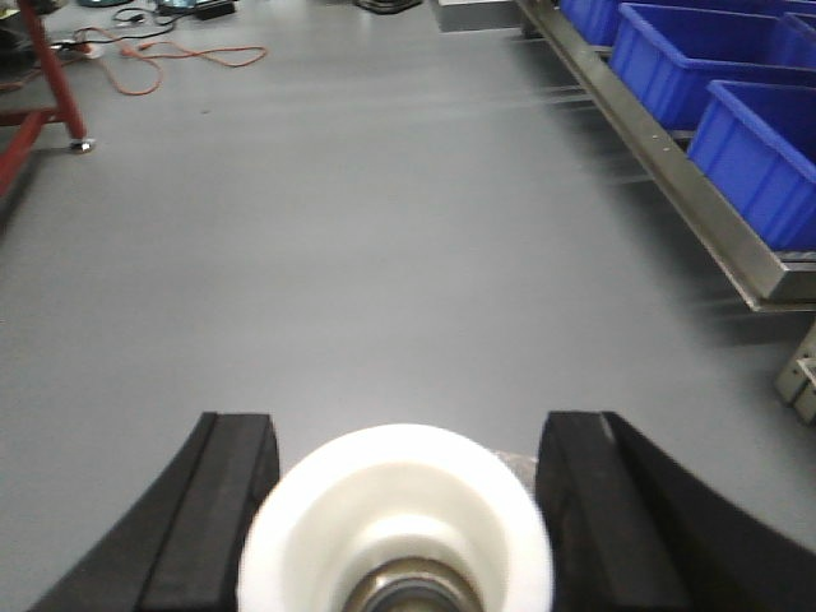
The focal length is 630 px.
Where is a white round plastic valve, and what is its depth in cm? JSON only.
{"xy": [386, 494], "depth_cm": 11.3}
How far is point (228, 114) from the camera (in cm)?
241.1
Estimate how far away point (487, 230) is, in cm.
176.8
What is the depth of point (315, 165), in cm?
209.6
